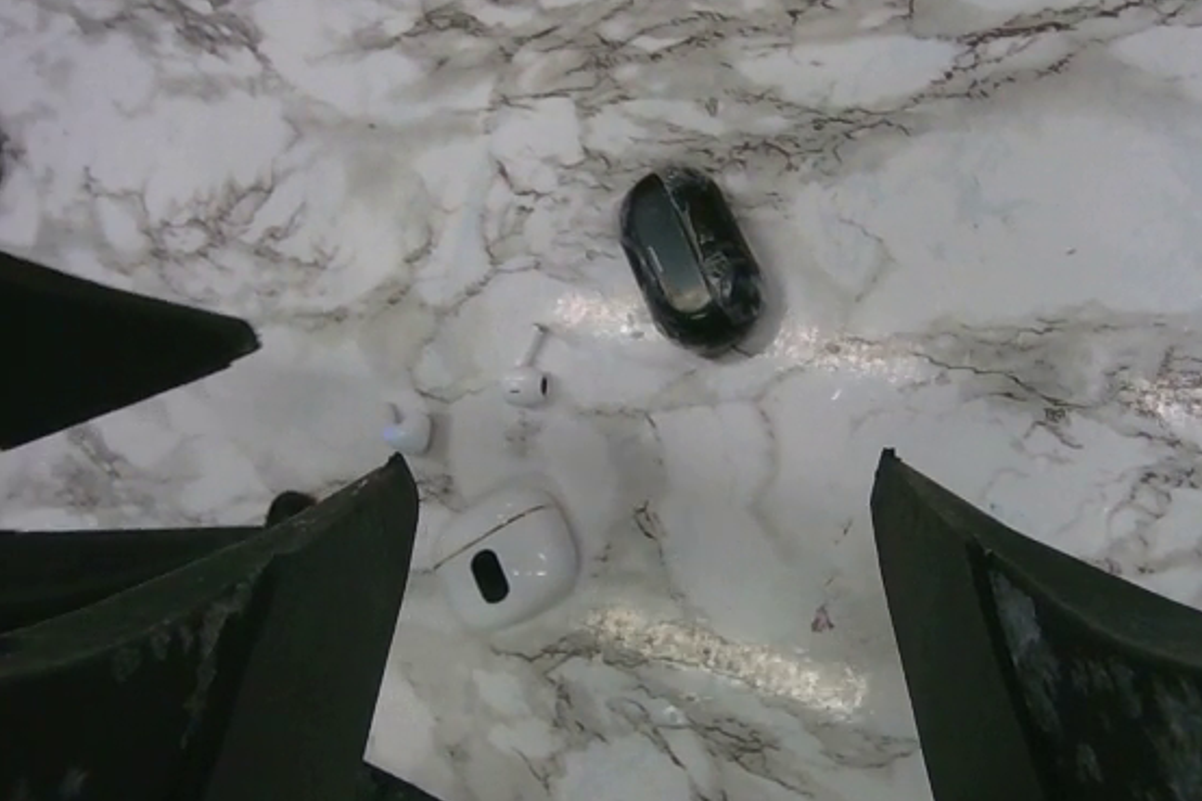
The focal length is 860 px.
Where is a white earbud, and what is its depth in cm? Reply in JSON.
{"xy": [523, 383], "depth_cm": 31.8}
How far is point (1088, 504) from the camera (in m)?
0.245
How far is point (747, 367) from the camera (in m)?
0.292
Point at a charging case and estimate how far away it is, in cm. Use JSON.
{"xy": [508, 556], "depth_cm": 29.4}
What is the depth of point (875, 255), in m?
0.280
